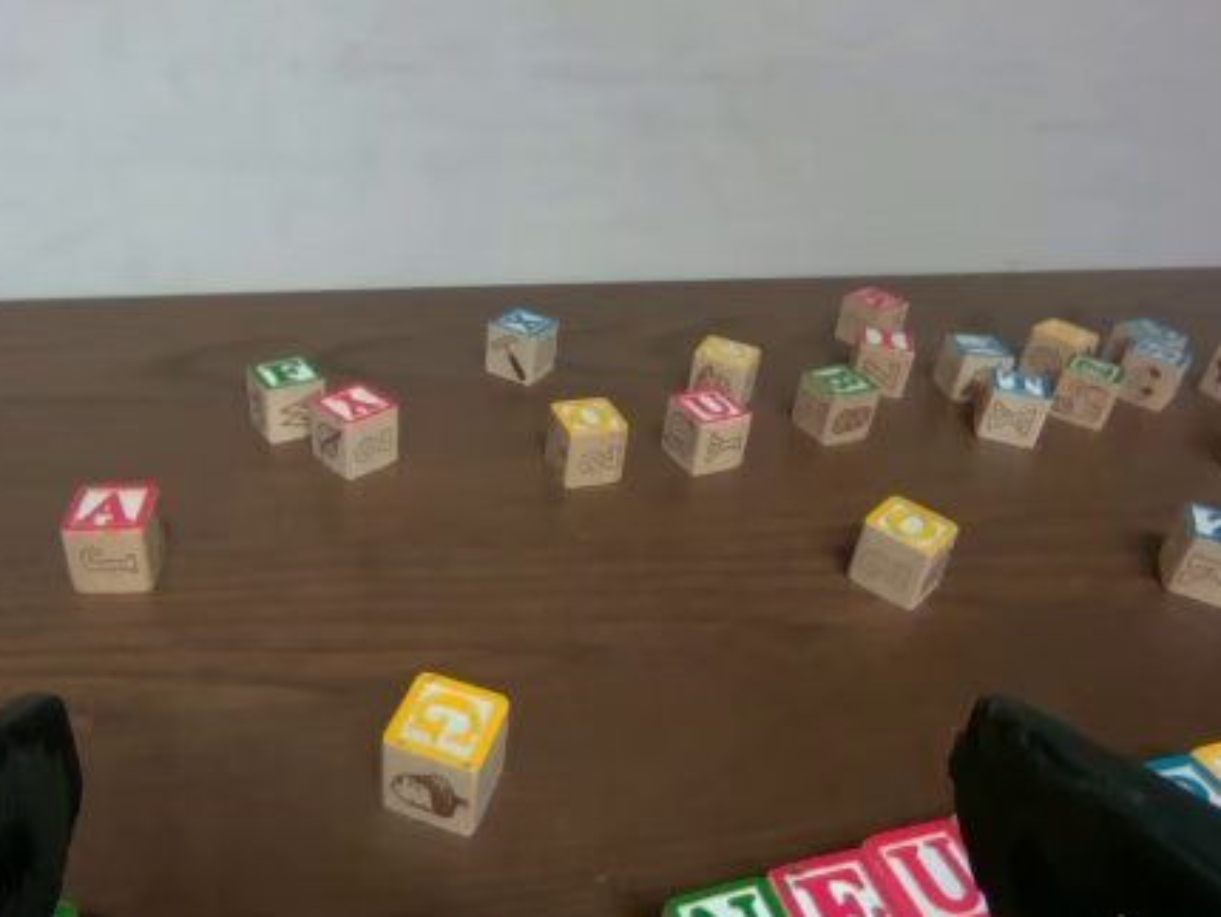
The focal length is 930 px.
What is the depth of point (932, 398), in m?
0.538
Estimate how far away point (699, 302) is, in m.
0.639
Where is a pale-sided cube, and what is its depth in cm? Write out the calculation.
Location: (109, 523)
Edges: (112, 486), (112, 591)
Size in pixels = 591 - 486 = 105 px
Physical size ≈ 4.0 cm
Distance = focal length * physical size / size in pixels = 930 * 4.0 / 105 = 35.4 cm
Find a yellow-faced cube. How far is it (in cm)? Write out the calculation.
Location: (450, 728)
Edges: (421, 817), (465, 685)
Size in pixels = sqrt((465 - 421)^2 + (817 - 685)^2) = 139 px
Physical size ≈ 4.0 cm
Distance = focal length * physical size / size in pixels = 930 * 4.0 / 139 = 26.8 cm
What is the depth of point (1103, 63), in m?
0.662
